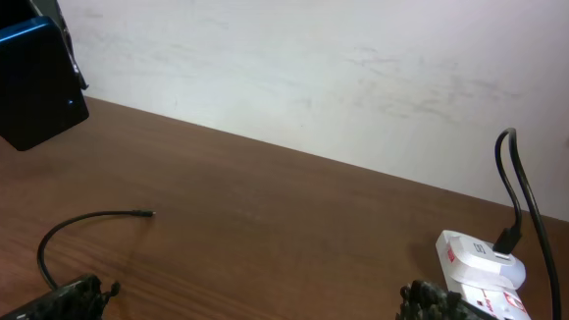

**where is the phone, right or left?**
left

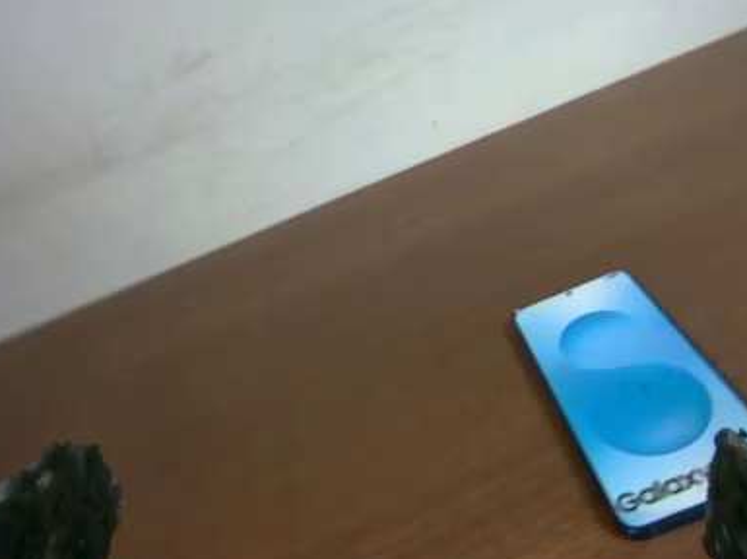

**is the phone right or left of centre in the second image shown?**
right

